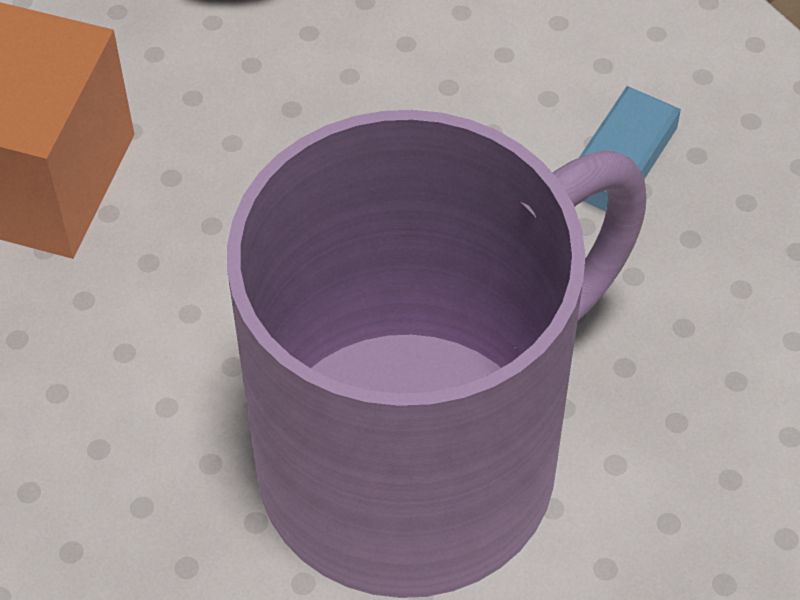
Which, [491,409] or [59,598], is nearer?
[491,409]

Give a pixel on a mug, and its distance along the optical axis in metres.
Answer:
(415,307), 0.510 metres

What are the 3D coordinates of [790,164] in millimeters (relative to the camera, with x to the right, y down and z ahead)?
(117, -41, 559)

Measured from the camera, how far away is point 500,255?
47.3 centimetres

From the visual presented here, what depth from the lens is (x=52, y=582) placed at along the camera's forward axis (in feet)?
1.59

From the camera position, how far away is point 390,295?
1.655 feet

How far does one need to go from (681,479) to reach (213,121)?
181 millimetres

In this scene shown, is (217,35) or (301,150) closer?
(301,150)

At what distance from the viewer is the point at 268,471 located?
0.47 metres

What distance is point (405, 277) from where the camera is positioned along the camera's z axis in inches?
19.59

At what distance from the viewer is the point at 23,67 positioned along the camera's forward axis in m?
0.52

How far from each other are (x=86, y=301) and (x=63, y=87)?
0.06m

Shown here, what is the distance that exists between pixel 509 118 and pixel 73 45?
0.13 metres

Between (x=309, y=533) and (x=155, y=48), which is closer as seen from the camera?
(x=309, y=533)

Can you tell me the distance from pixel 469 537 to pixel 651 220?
133 millimetres

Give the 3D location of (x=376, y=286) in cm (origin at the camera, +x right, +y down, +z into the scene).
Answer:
(-0.6, -0.4, 50.0)

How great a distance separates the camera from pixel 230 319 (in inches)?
20.85

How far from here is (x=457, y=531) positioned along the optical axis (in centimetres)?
45.4
